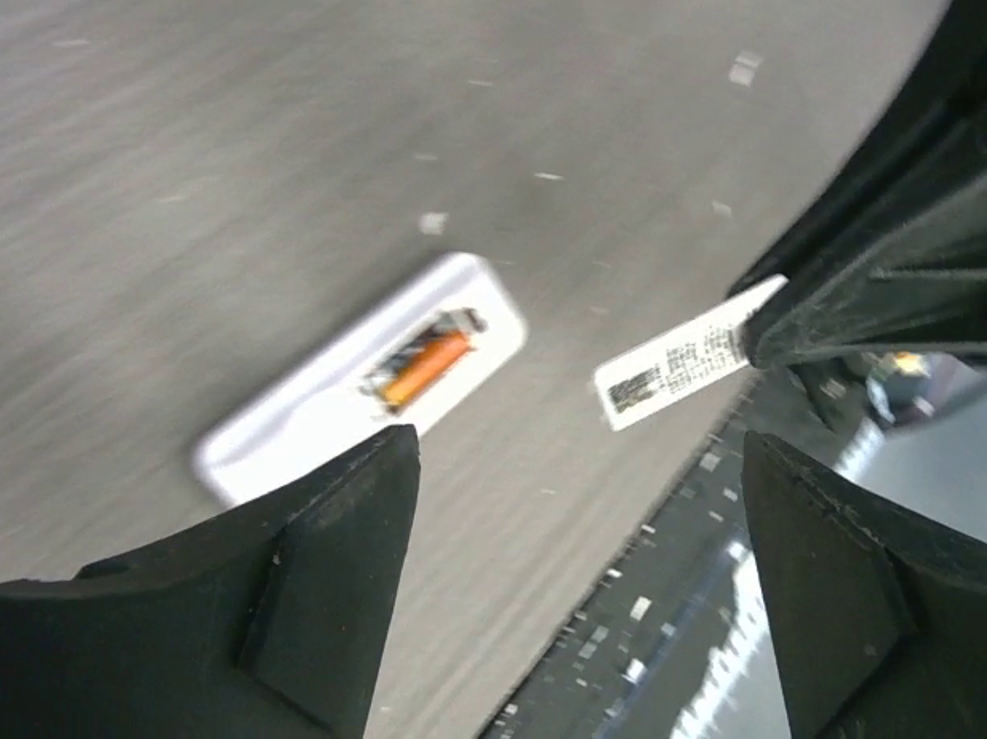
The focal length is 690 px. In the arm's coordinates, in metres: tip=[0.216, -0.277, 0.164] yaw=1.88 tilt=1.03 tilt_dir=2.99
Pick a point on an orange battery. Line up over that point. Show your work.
Orange battery: at (447, 347)
Where the gripper would land: (366, 409)
Offset right in the image ≈ 0.034 m
Offset up in the image ≈ 0.023 m
Image right, in the arm's axes = (cos(yaw), sin(yaw)) = (cos(1.88), sin(1.88)) = (-0.304, 0.953)
Image up, in the arm's axes = (-sin(yaw), cos(yaw)) = (-0.953, -0.304)
Move = offset right * image right + offset up * image up = 0.034 * (-0.304, 0.953) + 0.023 * (-0.953, -0.304) = (-0.032, 0.025) m
Target = tip + move = (0.216, -0.277) + (-0.032, 0.025) = (0.184, -0.252) m
Length of the move = sqrt((-0.032)^2 + 0.025^2) = 0.041 m
Lined up before the move (within 0.02 m)? 0.041 >= 0.02, so no
